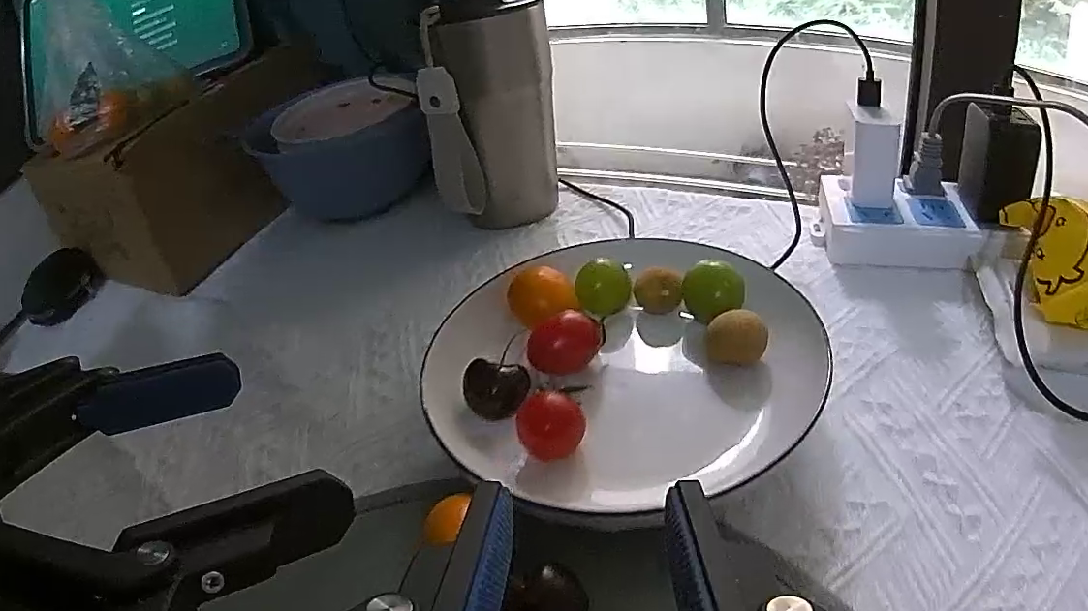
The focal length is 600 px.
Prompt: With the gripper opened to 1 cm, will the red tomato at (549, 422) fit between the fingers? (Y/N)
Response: N

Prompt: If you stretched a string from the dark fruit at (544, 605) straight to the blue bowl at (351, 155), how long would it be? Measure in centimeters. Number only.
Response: 32.7

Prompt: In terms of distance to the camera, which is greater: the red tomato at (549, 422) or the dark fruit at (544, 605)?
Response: red tomato

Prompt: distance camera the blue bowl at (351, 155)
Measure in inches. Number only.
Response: 14.8

